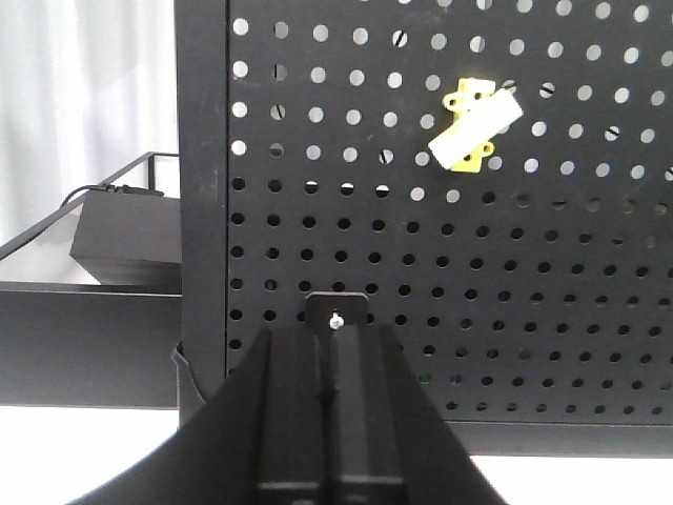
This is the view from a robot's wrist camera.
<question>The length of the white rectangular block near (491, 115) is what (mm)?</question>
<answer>37 mm</answer>
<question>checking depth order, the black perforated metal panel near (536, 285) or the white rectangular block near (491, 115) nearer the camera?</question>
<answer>the white rectangular block</answer>
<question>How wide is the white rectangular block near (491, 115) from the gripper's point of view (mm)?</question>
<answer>13 mm</answer>
